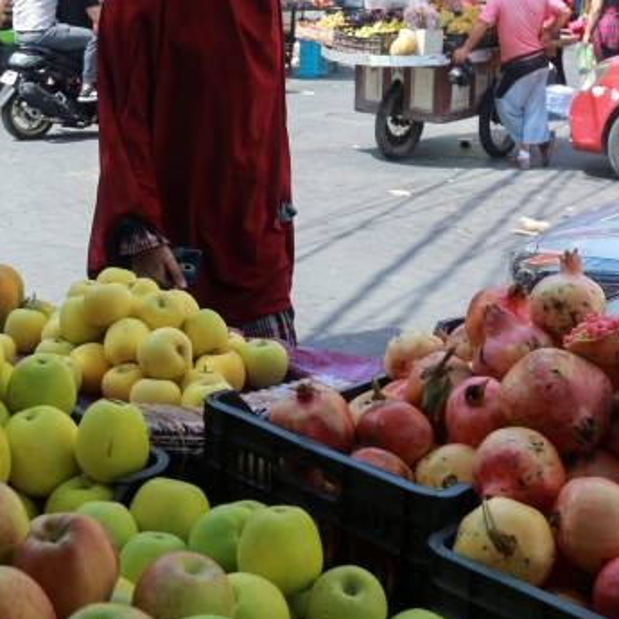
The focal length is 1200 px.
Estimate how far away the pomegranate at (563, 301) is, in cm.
212.3
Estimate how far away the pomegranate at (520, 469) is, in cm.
178.6
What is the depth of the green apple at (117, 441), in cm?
199.0
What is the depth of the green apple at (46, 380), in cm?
220.9
